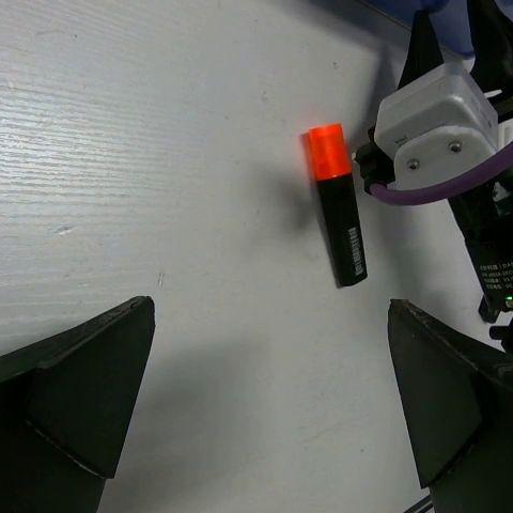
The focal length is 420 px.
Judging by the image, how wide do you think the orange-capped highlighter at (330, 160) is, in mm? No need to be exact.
22 millimeters
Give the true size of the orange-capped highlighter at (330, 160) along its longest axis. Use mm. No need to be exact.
104 millimeters
